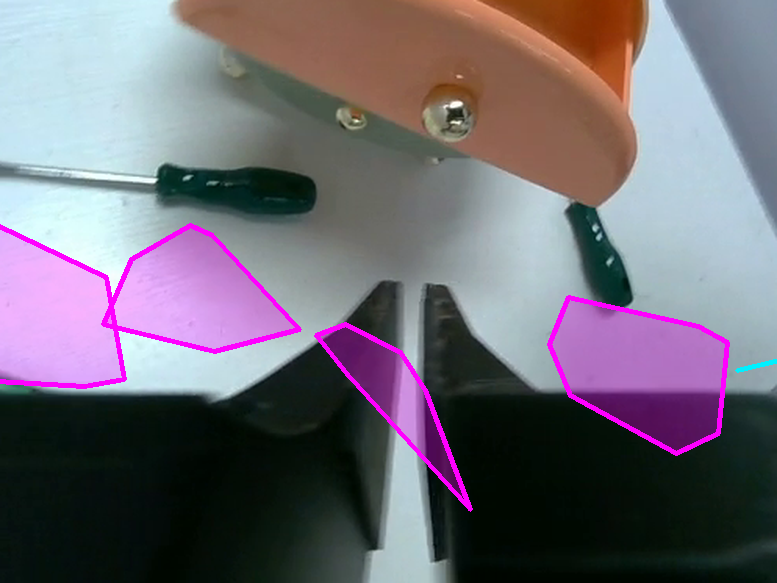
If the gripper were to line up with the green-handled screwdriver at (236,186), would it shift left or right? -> Left.
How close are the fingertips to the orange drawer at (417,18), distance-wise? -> Roughly 0.107 m.
